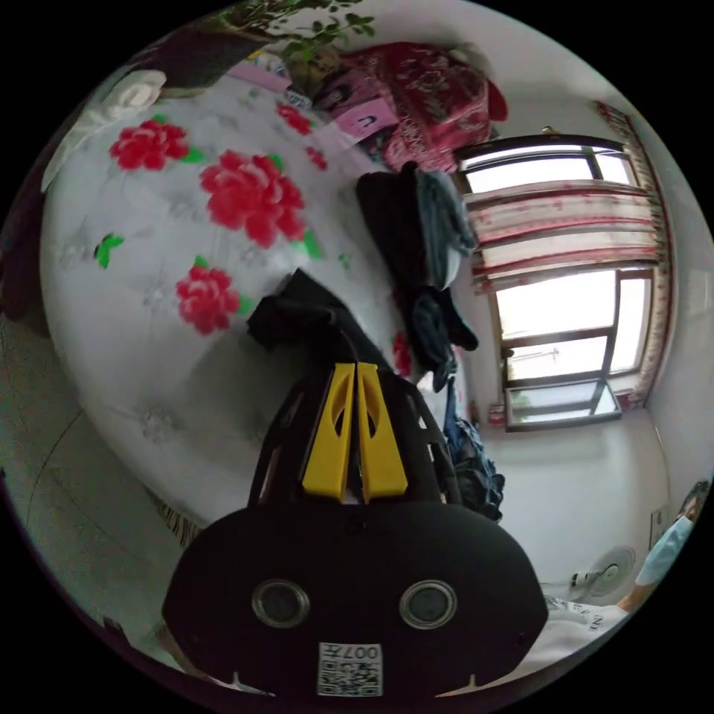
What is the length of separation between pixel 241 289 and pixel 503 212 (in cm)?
185.6

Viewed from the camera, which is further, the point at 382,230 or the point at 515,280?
the point at 515,280

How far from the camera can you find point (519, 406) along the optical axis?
2.07 metres

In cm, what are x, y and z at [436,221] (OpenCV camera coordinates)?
(20.9, -38.3, 46.6)

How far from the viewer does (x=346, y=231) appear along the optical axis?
17.19 inches

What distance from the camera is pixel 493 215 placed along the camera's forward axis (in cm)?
115.9

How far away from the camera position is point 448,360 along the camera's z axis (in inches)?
25.68

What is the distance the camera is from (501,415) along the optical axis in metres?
2.07

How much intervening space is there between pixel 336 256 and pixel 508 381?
102.96 inches

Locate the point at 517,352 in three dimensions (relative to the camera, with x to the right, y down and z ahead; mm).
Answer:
(1771, -123, 1955)

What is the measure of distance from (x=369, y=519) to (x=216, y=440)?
21.0 cm

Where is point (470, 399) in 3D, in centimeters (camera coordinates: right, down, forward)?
(122.9, 40.6, 211.1)

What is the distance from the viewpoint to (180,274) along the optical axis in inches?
6.37

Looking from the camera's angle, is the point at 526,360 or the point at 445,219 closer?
the point at 445,219

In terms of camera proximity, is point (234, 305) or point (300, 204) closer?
point (234, 305)

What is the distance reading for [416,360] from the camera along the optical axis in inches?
28.36

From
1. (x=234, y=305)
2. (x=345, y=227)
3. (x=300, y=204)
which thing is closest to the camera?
(x=234, y=305)

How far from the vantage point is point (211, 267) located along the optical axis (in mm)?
194

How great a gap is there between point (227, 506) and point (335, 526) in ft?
0.73

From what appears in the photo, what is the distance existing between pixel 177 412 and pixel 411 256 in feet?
2.07

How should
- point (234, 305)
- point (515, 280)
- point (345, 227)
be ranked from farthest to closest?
1. point (515, 280)
2. point (345, 227)
3. point (234, 305)

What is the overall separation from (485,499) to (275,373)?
0.95 m

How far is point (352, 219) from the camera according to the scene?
1.526ft
